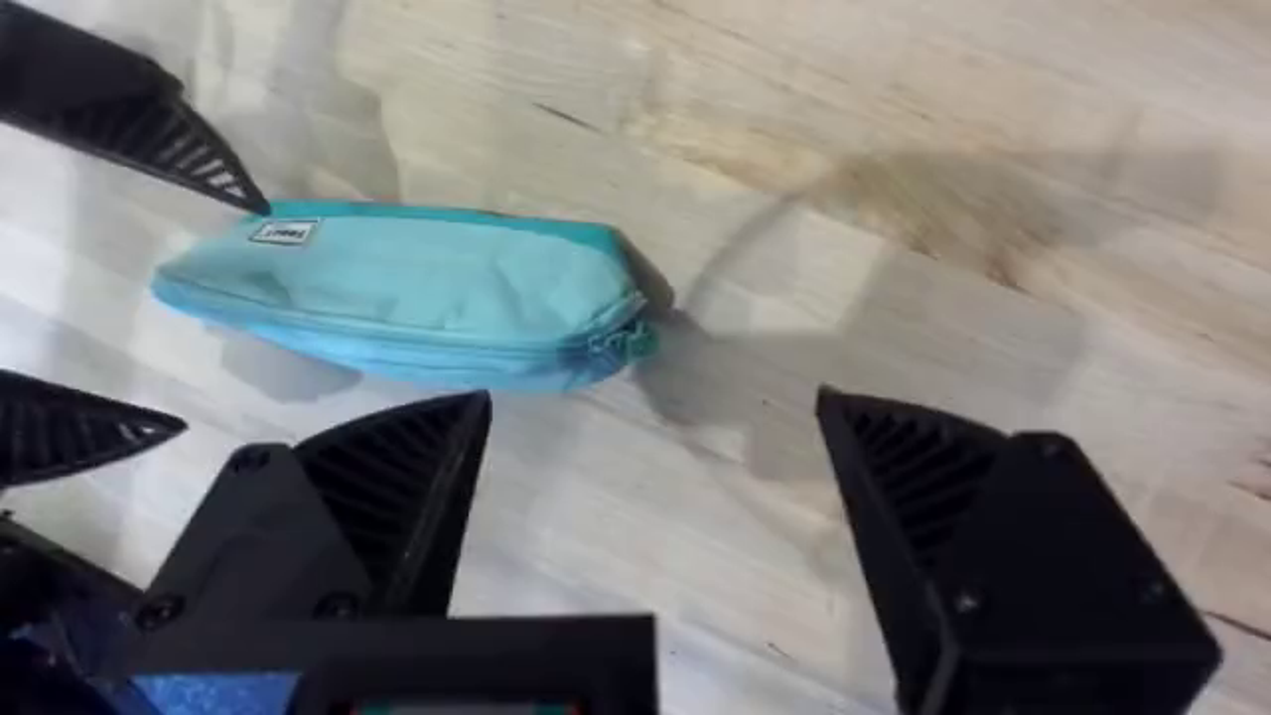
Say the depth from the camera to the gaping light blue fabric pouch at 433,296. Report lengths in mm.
Approximately 315mm.
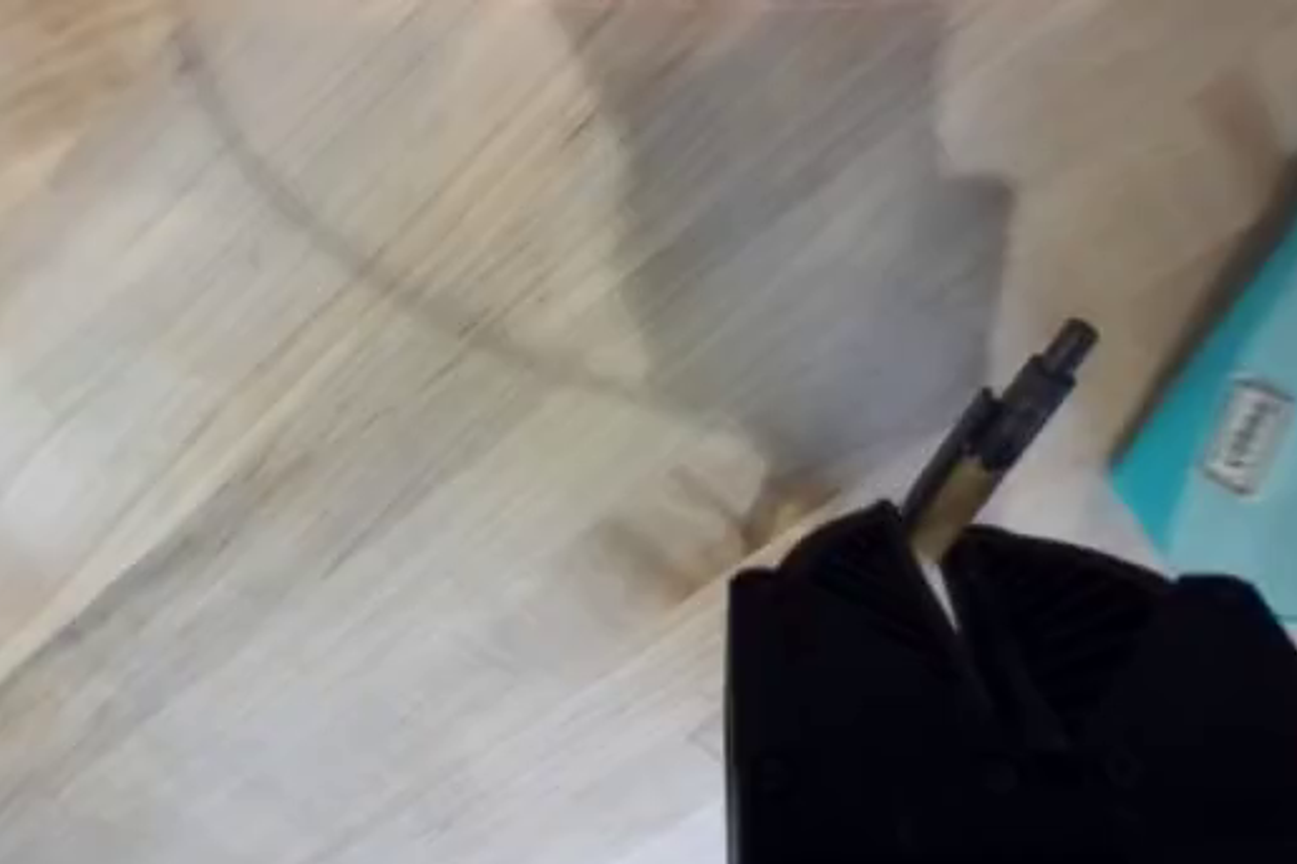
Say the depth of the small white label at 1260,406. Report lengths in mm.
Approximately 264mm.
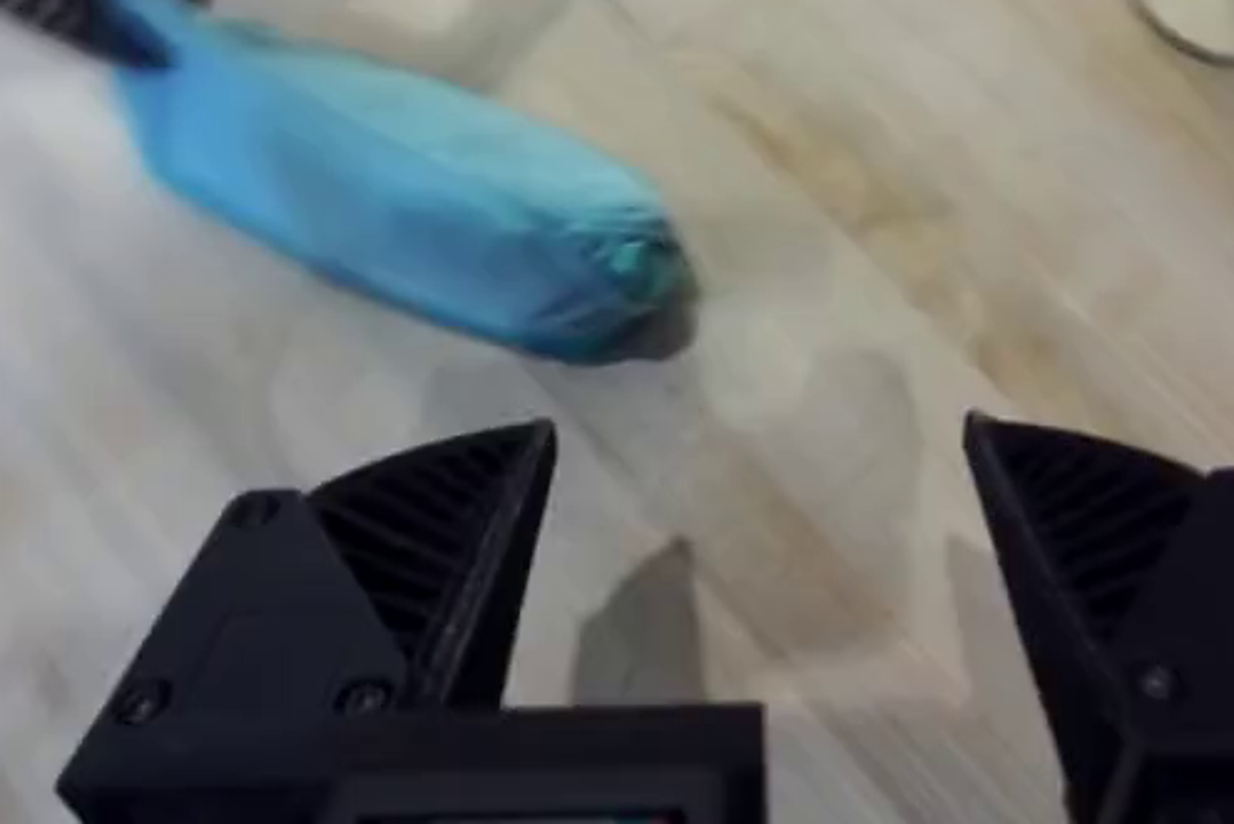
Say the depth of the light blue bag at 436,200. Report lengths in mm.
Approximately 290mm.
